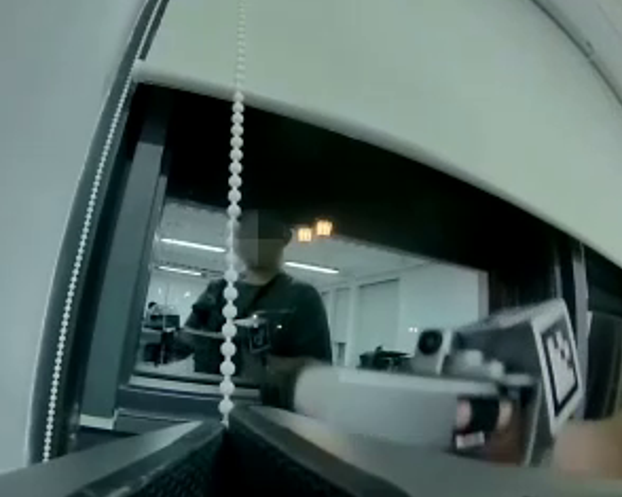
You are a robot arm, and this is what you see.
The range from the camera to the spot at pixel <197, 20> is 0.300 m.
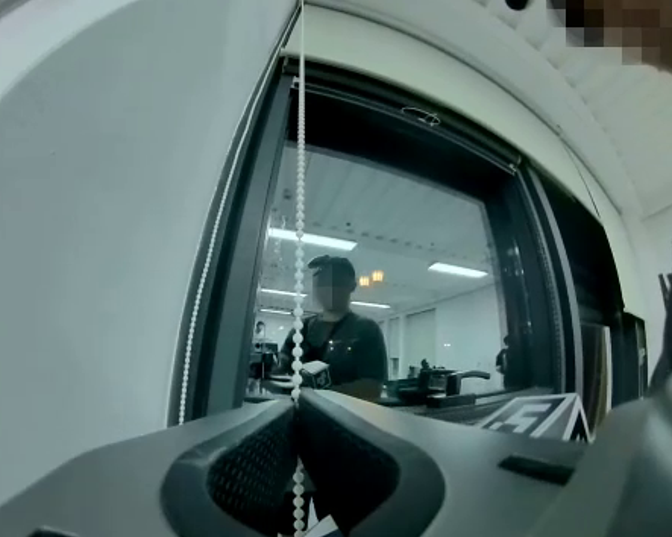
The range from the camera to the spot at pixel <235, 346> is 0.247 m.
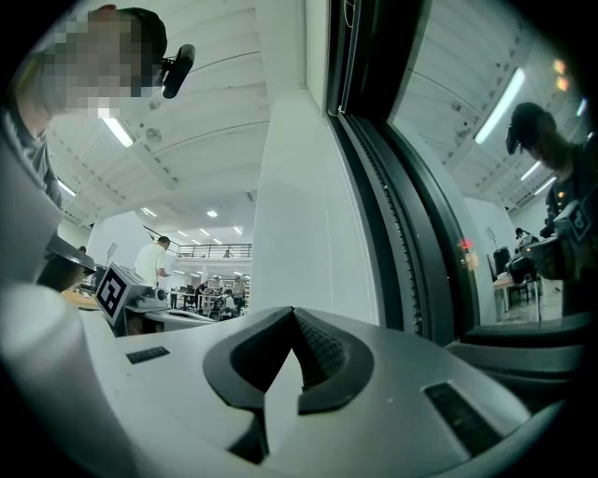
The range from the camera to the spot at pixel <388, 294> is 0.214 m.
